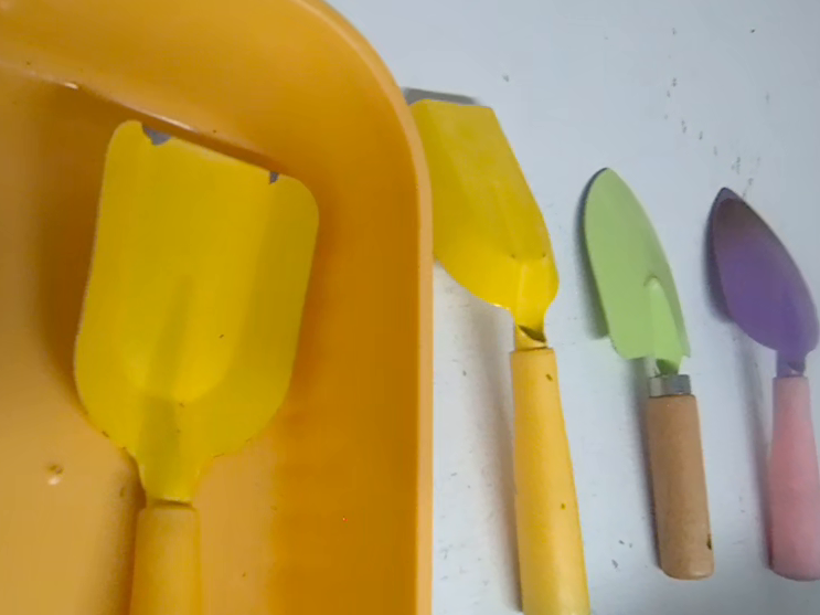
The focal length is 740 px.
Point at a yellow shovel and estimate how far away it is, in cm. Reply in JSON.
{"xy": [205, 224], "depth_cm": 21.8}
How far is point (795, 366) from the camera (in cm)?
41.1
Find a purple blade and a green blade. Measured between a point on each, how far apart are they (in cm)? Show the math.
Purple blade: pixel (757, 279), depth ~ 41.8 cm
Green blade: pixel (639, 301), depth ~ 36.1 cm
Offset across the image ~ 9.0 cm
Depth offset = 41.8 - 36.1 = 5.7 cm
Total distance = sqrt(offset across the image**2 + depth offset**2) = sqrt(9.0**2 + 5.7**2) = 10.7 cm
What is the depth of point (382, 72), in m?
0.207
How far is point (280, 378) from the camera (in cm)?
23.6
